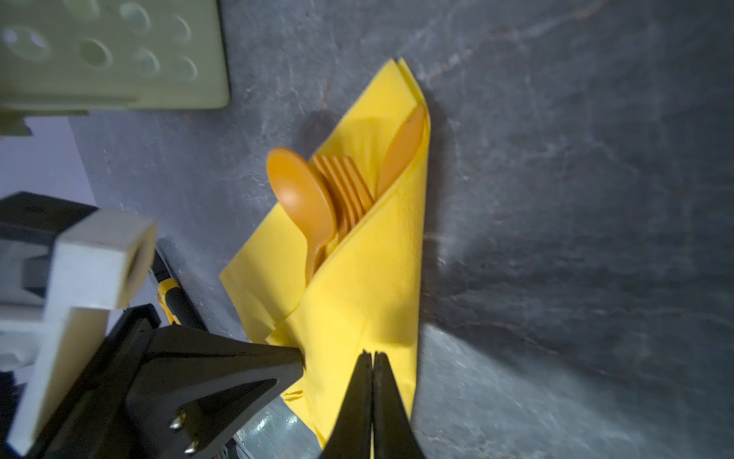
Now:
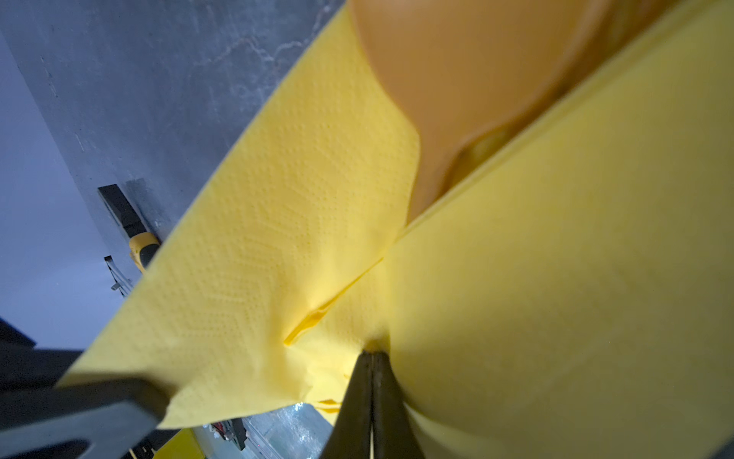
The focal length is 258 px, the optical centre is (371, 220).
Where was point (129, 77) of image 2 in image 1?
[176, 176]
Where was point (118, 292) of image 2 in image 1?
hidden
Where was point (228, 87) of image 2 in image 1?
[239, 193]
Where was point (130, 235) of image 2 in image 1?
[158, 281]
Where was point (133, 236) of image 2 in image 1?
[161, 281]
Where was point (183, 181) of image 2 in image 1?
[206, 242]
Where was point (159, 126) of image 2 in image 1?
[193, 206]
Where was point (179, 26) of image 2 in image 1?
[214, 159]
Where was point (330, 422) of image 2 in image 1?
[303, 421]
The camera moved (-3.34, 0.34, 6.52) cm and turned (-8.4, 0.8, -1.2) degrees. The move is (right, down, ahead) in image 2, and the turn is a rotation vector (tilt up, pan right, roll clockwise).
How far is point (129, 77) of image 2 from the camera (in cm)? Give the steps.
Match in image 1: (176, 176)
Lens distortion: small, but non-square pixels can throw off triangulation
Estimated depth ~ 13.8 cm
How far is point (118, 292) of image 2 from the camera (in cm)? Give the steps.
Match in image 1: hidden, so can't triangulate
Estimated depth ~ 51.9 cm
